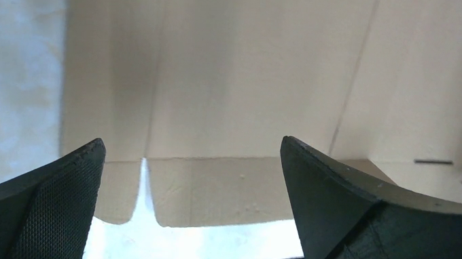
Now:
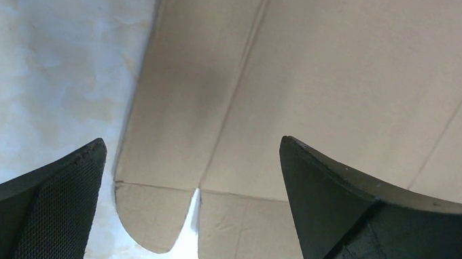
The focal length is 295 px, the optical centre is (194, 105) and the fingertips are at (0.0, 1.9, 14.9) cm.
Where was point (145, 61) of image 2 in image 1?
[68, 46]
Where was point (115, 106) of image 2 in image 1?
[49, 92]
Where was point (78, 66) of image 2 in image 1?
[4, 59]
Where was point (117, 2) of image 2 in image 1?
out of view
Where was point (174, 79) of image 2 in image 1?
[99, 59]
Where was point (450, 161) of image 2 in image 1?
[368, 97]
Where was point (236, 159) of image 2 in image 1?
[174, 126]
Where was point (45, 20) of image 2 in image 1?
out of view
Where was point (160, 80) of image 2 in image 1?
[85, 61]
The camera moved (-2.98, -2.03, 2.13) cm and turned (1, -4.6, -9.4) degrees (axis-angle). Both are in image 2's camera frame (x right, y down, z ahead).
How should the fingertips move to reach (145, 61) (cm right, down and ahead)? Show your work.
Same point in image 1: (68, 46)
Lens distortion: small
With the camera's turn undone = (68, 46) rotated by (-1, 4.6, 9.4) degrees = (106, 36)
Shift in x = 106 - 145 = -39 px
Pixels from centre = 106 - 194 = -88 px
Depth = (focal length × move right - pixels from centre × move ahead) / shift = (295 × (-2.98) - (-88) × 2.13) / (-39) = (-879.1 - (-187.44)) / (-39) = -691.66 / (-39) = 17.7 cm
Right of the camera = (x - centre x) × depth / focal length = (145 - 194) × 17.7 / 295 = -2.9 cm
Down from the camera = (y - centre y) × depth / focal length = (61 - 105) × 17.7 / 295 = -2.6 cm
From the fingertips = (right, down, depth) - fingertips = (-2.9, -2.6, 17.7) - (0.0, 1.9, 14.9) = (-2.9, -4.5, 2.8) cm
Between the fingers? no
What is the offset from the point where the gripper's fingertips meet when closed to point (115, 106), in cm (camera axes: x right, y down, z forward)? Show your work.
Same point in image 1: (49, 92)
Lens distortion: small
With the camera's turn undone = (49, 92) rotated by (-1, 4.6, 9.4) degrees = (81, 77)
Shift in x = 81 - 115 = -34 px
Pixels from centre = 81 - 194 = -113 px
Depth = (focal length × move right - pixels from centre × move ahead) / shift = (295 × (-2.98) - (-113) × 2.13) / (-34) = (-879.1 - (-240.69)) / (-34) = -638.41 / (-34) = 18.8 cm
Right of the camera = (x - centre x) × depth / focal length = (115 - 194) × 18.8 / 295 = -5.0 cm
Down from the camera = (y - centre y) × depth / focal length = (106 - 105) × 18.8 / 295 = 0.1 cm
From the fingertips = (right, down, depth) - fingertips = (-5.0, 0.1, 18.8) - (0.0, 1.9, 14.9) = (-5.0, -1.8, 3.9) cm
Between the fingers? no
